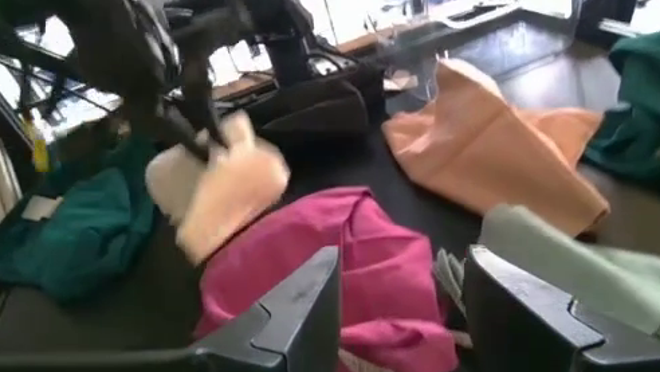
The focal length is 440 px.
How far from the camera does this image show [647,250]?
0.891 ft

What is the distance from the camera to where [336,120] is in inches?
18.33

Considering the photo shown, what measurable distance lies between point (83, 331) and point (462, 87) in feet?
1.243

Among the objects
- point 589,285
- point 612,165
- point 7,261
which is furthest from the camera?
point 7,261

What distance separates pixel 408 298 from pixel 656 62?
12.27 inches

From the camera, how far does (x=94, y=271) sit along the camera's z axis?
15.34 inches

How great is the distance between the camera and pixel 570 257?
236 millimetres

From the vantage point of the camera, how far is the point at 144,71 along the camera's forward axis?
0.322 meters

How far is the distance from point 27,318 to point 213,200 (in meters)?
0.204

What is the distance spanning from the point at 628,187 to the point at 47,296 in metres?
0.510

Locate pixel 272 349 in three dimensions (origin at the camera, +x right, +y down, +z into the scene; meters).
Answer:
(-0.008, 0.022, 0.059)

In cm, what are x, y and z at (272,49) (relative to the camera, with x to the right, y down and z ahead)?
(-7.4, -18.2, 58.7)

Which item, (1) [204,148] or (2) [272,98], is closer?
(1) [204,148]

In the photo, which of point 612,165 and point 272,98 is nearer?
point 612,165

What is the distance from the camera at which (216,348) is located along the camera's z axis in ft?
0.194

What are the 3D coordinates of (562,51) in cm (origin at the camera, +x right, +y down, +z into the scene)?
(29.5, -17.0, 52.7)

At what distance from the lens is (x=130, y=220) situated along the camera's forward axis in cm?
45.7

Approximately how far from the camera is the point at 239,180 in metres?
0.373

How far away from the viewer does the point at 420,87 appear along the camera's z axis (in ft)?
1.716

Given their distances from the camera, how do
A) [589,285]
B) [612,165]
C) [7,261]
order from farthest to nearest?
[7,261] → [612,165] → [589,285]

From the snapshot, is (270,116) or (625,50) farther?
(270,116)

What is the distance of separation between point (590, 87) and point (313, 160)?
1.021ft

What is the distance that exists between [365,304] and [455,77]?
24.0cm
